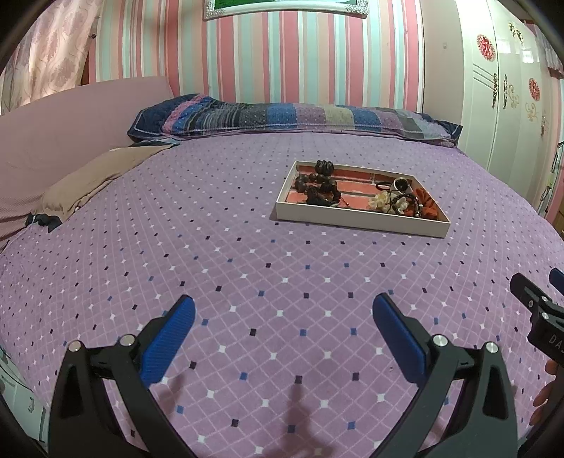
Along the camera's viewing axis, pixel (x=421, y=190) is 38.3 centimetres out.
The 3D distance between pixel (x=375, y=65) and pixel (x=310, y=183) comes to 166.1 centimetres.
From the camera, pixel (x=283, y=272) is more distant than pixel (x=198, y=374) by 11.4 centimetres.
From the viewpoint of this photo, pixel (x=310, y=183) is 51.6 centimetres away.
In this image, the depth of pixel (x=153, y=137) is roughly 113.6 centimetres.
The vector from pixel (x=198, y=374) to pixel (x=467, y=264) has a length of 41.6 centimetres.
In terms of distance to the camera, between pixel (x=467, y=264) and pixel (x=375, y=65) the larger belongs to pixel (x=375, y=65).
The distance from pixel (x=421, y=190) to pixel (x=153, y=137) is 145.3 centimetres.
